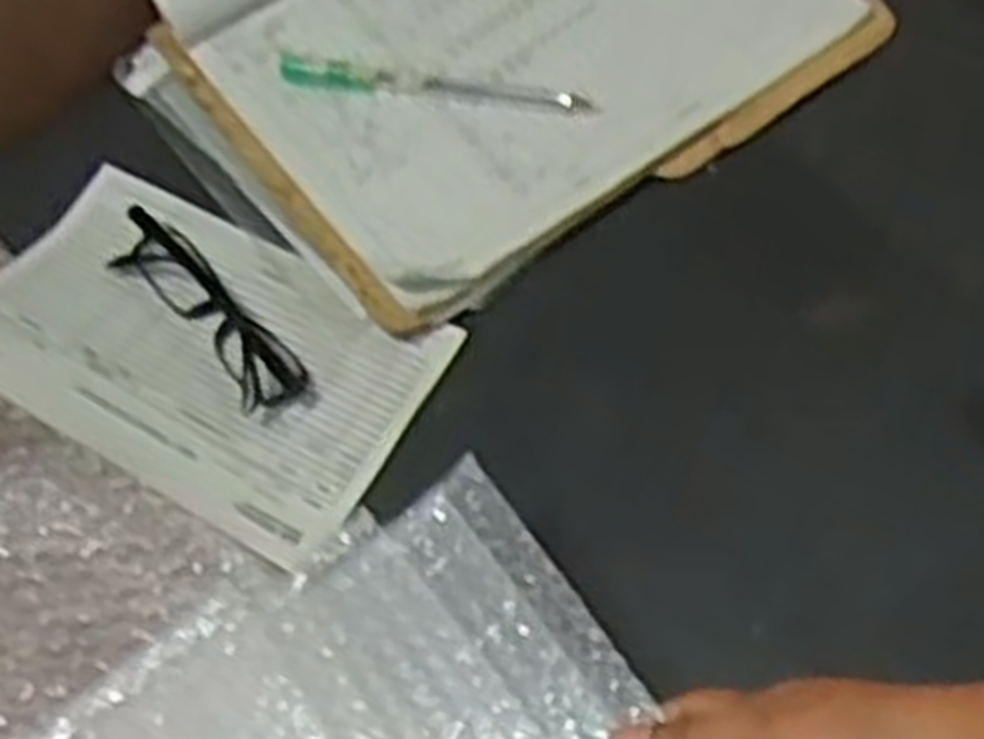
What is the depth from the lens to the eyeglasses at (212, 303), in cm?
65.4
